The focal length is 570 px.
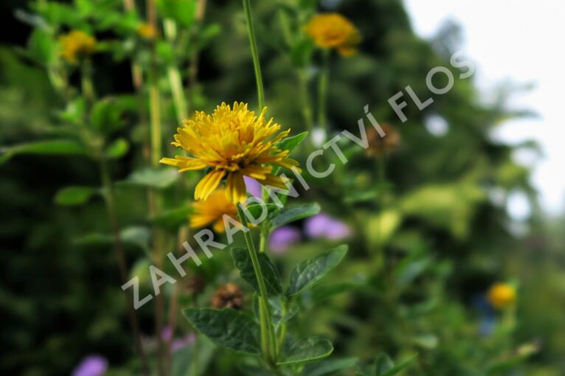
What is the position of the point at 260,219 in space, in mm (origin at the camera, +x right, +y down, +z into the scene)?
(-12, 17, 320)

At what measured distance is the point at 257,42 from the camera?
1.70 meters

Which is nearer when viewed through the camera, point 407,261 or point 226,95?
point 407,261

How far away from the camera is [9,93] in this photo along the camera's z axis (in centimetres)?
160

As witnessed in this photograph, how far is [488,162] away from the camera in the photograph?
2.36 meters

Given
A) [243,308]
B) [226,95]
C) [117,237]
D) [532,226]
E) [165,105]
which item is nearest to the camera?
[243,308]

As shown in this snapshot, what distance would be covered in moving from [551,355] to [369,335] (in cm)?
112

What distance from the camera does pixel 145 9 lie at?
5.87ft

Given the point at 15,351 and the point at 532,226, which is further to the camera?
the point at 532,226

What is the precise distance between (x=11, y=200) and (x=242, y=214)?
1.38 metres

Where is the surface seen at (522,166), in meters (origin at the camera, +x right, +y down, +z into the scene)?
(0.99, -0.09, 2.35)

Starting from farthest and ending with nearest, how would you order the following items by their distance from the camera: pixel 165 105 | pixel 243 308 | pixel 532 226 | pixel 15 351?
pixel 532 226, pixel 15 351, pixel 165 105, pixel 243 308

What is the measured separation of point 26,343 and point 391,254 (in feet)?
4.02

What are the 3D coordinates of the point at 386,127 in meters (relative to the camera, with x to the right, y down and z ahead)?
(0.13, -0.08, 0.73)

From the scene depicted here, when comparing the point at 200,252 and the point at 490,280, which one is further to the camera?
the point at 490,280

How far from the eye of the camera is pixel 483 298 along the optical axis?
2.21m

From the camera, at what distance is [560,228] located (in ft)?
29.2

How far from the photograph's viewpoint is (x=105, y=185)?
633 millimetres

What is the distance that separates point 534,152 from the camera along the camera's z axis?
2.41 metres

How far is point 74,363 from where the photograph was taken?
1397mm

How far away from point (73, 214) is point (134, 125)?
0.35 m

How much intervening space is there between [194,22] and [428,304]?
41 centimetres

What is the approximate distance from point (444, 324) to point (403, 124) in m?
1.48
